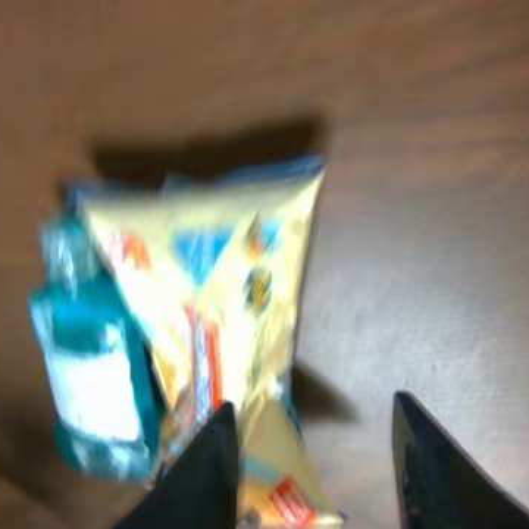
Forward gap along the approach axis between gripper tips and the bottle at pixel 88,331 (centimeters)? 15.8
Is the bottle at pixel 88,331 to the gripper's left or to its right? left
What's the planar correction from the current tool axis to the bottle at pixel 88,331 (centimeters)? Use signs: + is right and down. -12.4, 7.7
